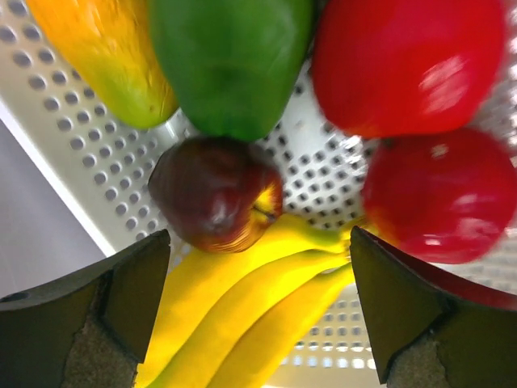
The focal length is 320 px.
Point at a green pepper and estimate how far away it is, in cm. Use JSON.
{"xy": [230, 56], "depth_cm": 12.6}
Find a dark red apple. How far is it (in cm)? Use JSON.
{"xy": [216, 186], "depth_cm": 17.3}
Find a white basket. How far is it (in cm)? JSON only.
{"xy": [98, 162], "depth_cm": 19.1}
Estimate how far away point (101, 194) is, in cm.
19.1
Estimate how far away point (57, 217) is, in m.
0.188
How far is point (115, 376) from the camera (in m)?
0.094
